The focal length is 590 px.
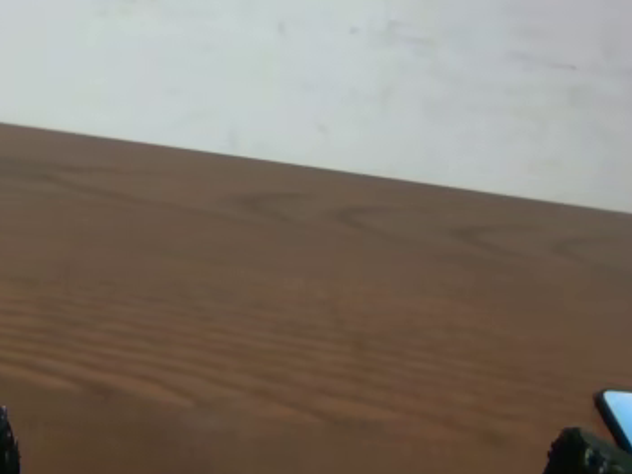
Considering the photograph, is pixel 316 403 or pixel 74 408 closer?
pixel 74 408

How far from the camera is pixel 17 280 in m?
0.38

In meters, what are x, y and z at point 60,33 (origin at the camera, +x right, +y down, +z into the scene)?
(-0.249, -0.198, 0.557)

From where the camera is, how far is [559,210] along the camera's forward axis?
2.050 feet

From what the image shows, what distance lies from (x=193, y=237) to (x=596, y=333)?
1.033 ft

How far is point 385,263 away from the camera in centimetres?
47.8

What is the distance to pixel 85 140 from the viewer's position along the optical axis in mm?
595

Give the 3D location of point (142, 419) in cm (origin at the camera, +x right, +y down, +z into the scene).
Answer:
(-9.1, 9.6, 29.9)

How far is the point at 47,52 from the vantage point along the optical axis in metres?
0.57

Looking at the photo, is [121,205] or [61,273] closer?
[61,273]

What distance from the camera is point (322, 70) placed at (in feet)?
1.88

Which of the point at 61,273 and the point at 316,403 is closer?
the point at 316,403

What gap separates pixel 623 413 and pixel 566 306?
4.87 inches

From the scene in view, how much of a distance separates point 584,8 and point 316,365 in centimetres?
41.9

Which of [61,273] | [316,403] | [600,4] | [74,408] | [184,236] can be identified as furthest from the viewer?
[600,4]

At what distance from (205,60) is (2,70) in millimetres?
208

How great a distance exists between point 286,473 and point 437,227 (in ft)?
1.04

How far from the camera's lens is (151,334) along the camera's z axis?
356 millimetres

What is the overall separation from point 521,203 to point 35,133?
511 mm

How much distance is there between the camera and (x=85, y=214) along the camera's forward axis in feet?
1.53

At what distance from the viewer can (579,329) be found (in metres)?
0.44

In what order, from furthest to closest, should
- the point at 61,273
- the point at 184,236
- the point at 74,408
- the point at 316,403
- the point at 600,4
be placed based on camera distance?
1. the point at 600,4
2. the point at 184,236
3. the point at 61,273
4. the point at 316,403
5. the point at 74,408

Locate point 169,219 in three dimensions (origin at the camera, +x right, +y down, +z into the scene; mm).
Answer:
(-122, -14, 481)
